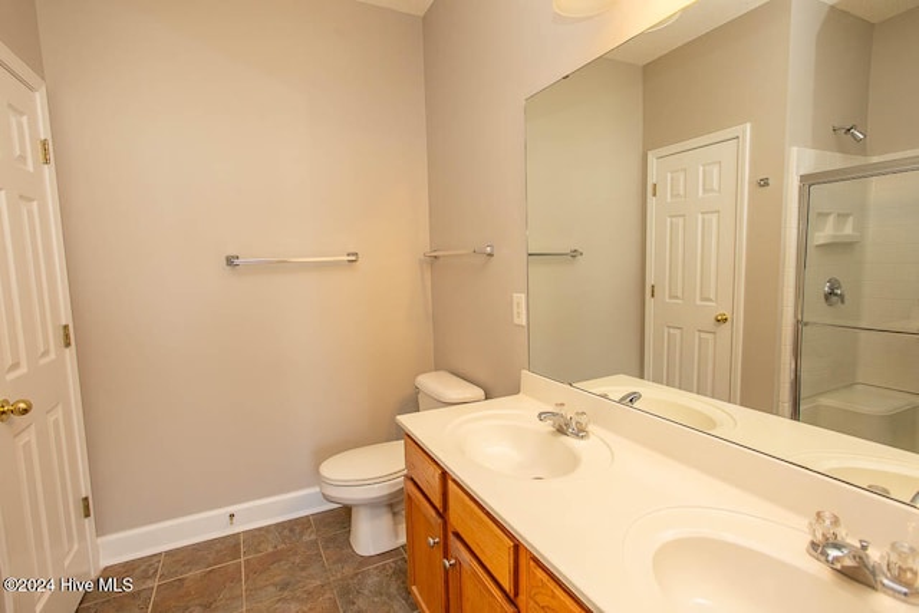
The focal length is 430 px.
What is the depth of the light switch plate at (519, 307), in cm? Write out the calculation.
Edge pixels: (519, 293), (520, 325)
Actual size ≈ 13.4 cm
Apparent size = √((520 − 519)² + (325 − 293)²) = 32 px
Depth = focal length × actual size / apparent size = 430 × 13.4 / 32 = 180.1 cm
